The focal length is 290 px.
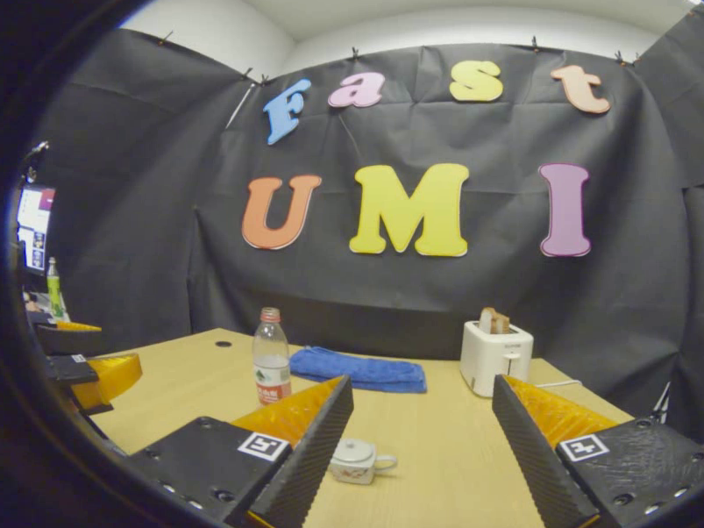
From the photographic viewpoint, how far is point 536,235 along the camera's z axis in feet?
2.071

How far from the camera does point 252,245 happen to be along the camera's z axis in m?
0.983

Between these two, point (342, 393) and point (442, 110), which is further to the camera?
point (442, 110)

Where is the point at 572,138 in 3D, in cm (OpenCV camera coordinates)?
(64.5, -44.9, 57.4)

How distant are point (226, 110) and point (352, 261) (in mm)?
1170

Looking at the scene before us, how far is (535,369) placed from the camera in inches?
23.90

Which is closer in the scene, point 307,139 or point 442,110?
point 442,110

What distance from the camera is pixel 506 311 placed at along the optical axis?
0.677 m

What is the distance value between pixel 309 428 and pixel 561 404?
106mm

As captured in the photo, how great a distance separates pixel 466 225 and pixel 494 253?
11.7 centimetres

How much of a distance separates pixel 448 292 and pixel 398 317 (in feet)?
0.536

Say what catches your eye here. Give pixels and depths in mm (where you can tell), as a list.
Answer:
- bottle (271,359): 399 mm
- teapot (355,463)

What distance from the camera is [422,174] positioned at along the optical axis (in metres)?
0.798

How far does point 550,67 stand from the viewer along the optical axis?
2.020 ft

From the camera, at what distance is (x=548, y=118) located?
0.620 m

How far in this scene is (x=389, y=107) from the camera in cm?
88.1

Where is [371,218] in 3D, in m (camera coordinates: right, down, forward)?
(0.056, -0.155, 0.845)

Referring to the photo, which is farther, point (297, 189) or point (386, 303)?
point (297, 189)
